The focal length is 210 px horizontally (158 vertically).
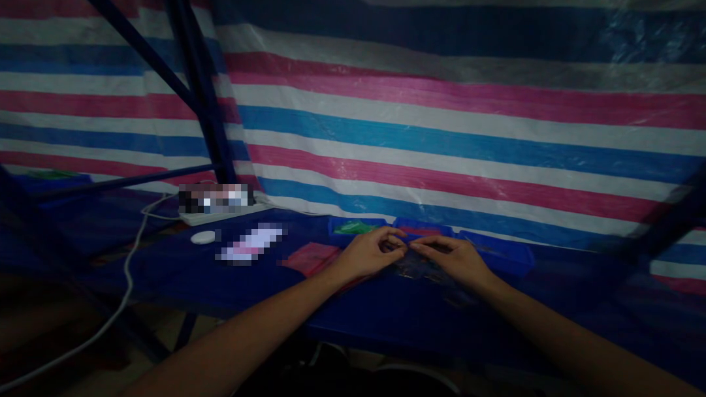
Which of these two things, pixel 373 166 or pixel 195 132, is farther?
pixel 195 132

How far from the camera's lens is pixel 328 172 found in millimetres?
598

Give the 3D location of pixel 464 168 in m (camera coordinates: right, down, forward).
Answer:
(0.296, -0.106, 0.555)

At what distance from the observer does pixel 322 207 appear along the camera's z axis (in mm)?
690

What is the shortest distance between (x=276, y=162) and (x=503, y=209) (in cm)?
68.0

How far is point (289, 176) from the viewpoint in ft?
2.24

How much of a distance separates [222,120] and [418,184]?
0.57 metres

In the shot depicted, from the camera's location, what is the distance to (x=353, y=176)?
603 mm

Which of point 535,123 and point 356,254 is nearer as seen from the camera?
point 356,254

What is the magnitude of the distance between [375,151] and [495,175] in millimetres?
324

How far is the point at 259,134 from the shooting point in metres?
0.64

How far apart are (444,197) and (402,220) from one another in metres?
0.16

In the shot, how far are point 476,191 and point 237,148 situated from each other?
27.05 inches

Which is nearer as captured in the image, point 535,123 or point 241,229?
point 535,123

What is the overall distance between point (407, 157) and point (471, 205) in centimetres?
25.5

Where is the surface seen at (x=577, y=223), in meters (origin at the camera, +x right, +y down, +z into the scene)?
(0.583, 0.083, 0.517)

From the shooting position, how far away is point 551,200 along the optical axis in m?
0.52

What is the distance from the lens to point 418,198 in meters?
0.60

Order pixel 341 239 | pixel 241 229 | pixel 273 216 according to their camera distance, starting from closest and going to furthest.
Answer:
pixel 341 239 → pixel 241 229 → pixel 273 216

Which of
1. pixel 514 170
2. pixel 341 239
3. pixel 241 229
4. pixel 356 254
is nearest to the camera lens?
pixel 356 254

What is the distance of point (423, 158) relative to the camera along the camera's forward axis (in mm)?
570

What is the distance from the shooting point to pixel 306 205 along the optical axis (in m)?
0.70

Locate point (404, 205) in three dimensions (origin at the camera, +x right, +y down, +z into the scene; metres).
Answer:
(0.151, 0.028, 0.617)
